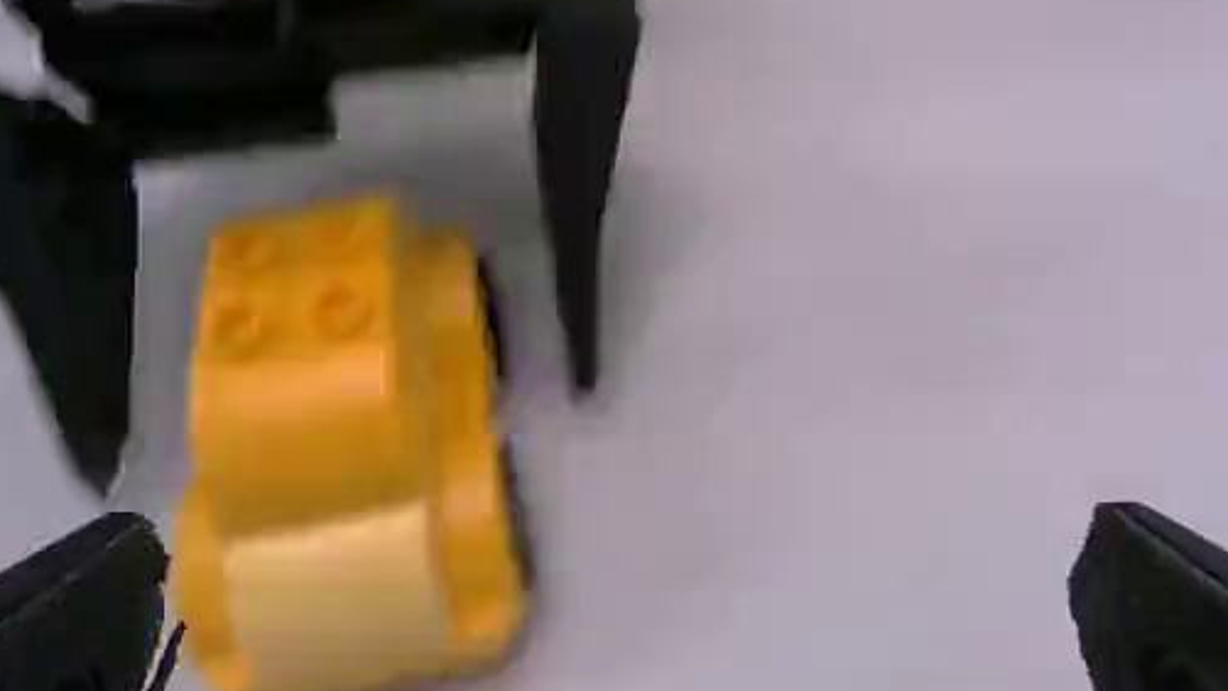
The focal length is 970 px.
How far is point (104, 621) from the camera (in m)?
0.085
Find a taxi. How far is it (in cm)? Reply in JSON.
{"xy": [332, 456], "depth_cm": 15.0}
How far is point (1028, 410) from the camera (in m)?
0.204
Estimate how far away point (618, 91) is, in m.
0.193
